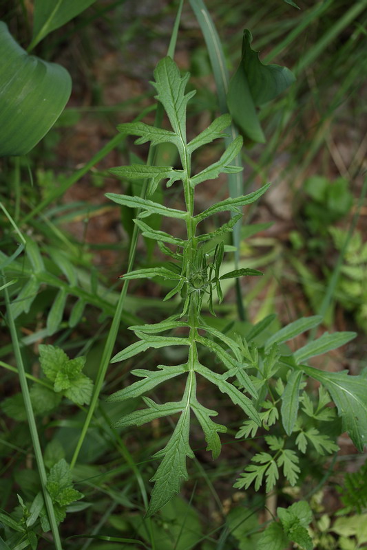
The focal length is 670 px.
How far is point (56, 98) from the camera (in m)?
0.437
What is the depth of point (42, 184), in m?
0.557
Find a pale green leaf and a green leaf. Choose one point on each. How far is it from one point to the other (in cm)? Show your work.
Pale green leaf: at (171, 465), depth ≈ 36.6 cm
Green leaf: at (255, 89), depth ≈ 44.3 cm
Gap in the image plane ≈ 23.4 cm
Depth gap = 44.3 - 36.6 = 7.7 cm
Straight-line distance = √(gap in the image plane² + depth gap²) = √(23.4² + 7.7²) = 24.6 cm
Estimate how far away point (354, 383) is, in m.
0.407
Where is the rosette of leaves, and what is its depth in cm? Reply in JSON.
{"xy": [189, 284], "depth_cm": 39.3}
